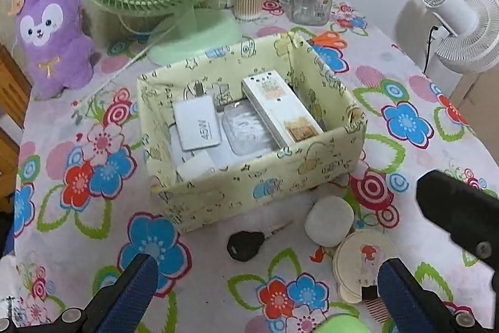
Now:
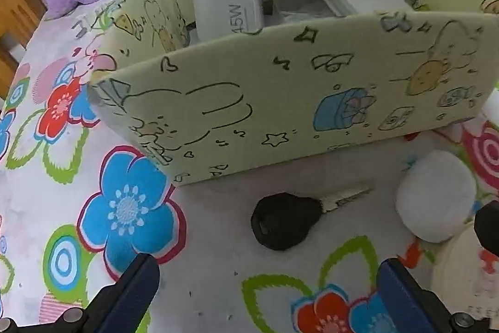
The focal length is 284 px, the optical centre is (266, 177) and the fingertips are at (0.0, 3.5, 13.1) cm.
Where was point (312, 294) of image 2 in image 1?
[265, 282]
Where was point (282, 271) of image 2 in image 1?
[248, 272]
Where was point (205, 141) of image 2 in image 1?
[201, 210]
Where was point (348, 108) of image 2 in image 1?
[269, 186]
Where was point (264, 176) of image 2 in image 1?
[230, 222]
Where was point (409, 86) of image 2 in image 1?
[299, 171]
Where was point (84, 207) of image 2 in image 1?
[120, 253]
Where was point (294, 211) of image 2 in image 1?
[249, 240]
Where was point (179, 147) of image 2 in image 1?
[188, 215]
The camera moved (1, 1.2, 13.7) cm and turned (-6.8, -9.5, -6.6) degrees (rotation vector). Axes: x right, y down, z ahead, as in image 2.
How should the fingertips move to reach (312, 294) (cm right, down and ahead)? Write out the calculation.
Same point in image 1: (265, 282)
Lens distortion: small
Corrected for the turn = (265, 282) rotated by (6.8, 9.5, 6.6) degrees = (302, 248)
Disparity in y = 248 − 294 = -46 px
Pixels from centre = 248 − 177 = 71 px
Depth = (focal length × move down − pixels from centre × move ahead) ÷ disparity = (284 × 1.2 − 71 × 13.7) ÷ (-46) = (340.8 − 972.7) ÷ (-46) = -631.9 ÷ (-46) = 13.7 cm
Right of the camera ≈ 2.4 cm
Down from the camera ≈ 6.1 cm
From the fingertips = (right, down, depth) − fingertips = (2.4, 6.1, 13.7) − (0.0, 3.5, 13.1) = (2.4, 2.6, 0.6) cm
Would closing now pinch that exact spot? no
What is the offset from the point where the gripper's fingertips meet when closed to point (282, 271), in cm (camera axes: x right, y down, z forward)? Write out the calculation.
Same point in image 1: (248, 272)
Lens distortion: too large to triangulate
Estimated depth ≈ 14.7 cm
Right of the camera ≈ 0.9 cm
Down from the camera ≈ 5.1 cm
From the fingertips = (right, down, depth) − fingertips = (0.9, 5.1, 14.7) − (0.0, 3.5, 13.1) = (0.9, 1.6, 1.6) cm
Would closing now pinch that exact spot? no
